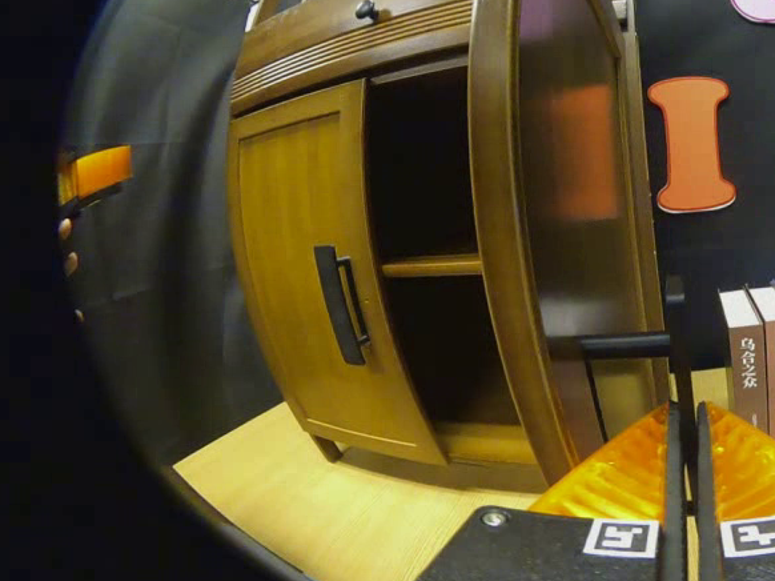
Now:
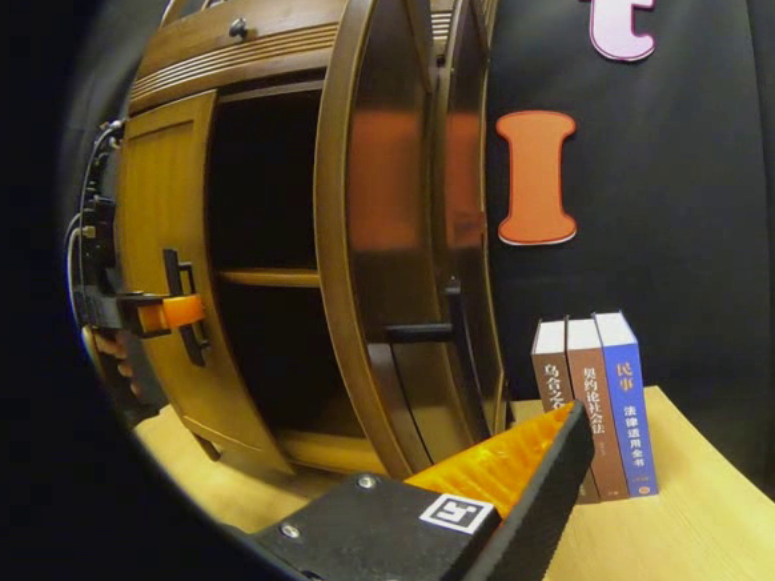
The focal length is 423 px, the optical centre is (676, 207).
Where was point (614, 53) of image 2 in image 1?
[757, 16]
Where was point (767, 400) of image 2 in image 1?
out of view
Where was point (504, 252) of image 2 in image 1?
[664, 221]
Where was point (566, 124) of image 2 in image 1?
[719, 89]
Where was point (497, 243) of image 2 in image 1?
[658, 212]
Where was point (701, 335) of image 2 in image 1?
out of view
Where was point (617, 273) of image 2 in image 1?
out of view
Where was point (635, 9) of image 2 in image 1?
out of view
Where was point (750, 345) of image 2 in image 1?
out of view
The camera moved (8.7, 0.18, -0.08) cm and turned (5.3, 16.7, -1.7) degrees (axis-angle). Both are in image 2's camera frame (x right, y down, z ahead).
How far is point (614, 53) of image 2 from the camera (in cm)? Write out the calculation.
In image 1: (757, 16)
Lens distortion: too large to triangulate
Estimated depth ≈ 99.6 cm
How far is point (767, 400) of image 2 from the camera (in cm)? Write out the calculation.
In image 1: out of view, so can't triangulate
Estimated depth ≈ 102.0 cm
